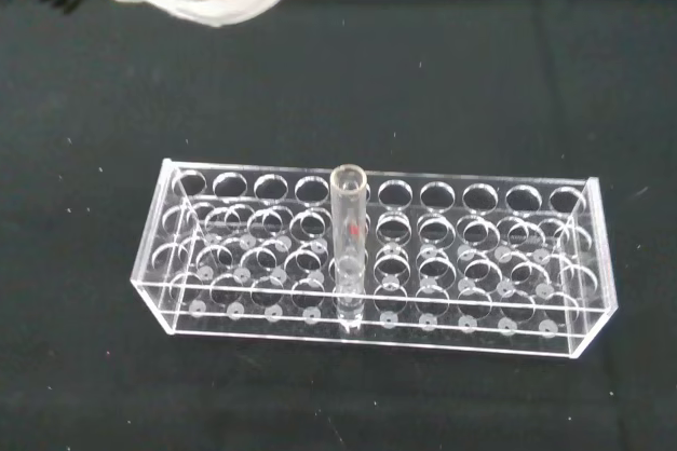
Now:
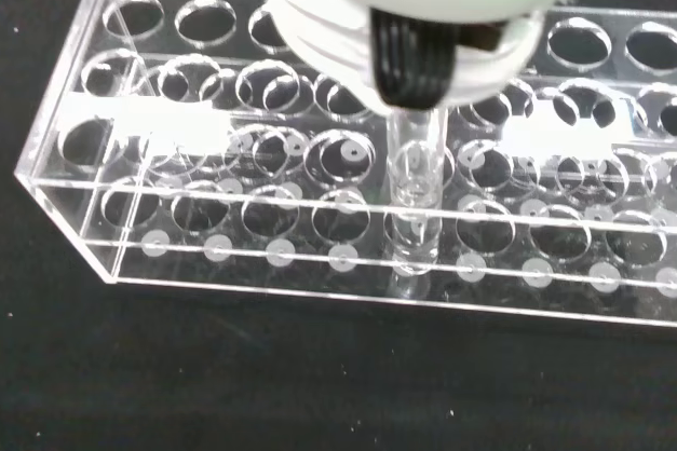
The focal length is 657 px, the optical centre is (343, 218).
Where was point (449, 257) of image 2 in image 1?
[373, 312]
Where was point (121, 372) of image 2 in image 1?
[180, 388]
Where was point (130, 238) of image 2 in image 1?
[183, 309]
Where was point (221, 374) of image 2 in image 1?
[240, 387]
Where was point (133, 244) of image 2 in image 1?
[185, 312]
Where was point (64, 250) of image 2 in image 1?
[142, 316]
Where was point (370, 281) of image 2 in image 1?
[327, 330]
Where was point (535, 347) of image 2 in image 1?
[425, 365]
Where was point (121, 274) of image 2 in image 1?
[177, 329]
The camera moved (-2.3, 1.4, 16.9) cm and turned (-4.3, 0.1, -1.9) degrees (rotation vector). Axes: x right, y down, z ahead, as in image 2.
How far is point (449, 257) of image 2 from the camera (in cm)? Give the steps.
Match in image 1: (373, 312)
Lens distortion: small
Without the rotation = (373, 312) rotated by (4.3, -0.1, 1.9) degrees = (369, 263)
Shift in x = 369 - 449 = -80 px
Pixels from centre = 369 - 343 = 26 px
Depth = (focal length · move right - pixels from centre · move ahead) / shift = (657 · (-2.3) - 26 · 16.9) / (-80) = (-1511.1 - 439.4) / (-80) = -1950.5 / (-80) = 24.4 cm
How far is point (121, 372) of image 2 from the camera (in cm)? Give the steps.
Match in image 1: (180, 388)
Lens distortion: small
Without the rotation = (180, 388) rotated by (4.3, -0.1, 1.9) degrees = (177, 331)
Shift in x = 177 - 121 = 56 px
Pixels from centre = 177 - 343 = -166 px
Depth = (focal length · move right - pixels from centre · move ahead) / shift = (657 · (-2.3) - (-166) · 16.9) / 56 = (-1511.1 - (-2805.4)) / 56 = 1294.3 / 56 = 23.1 cm
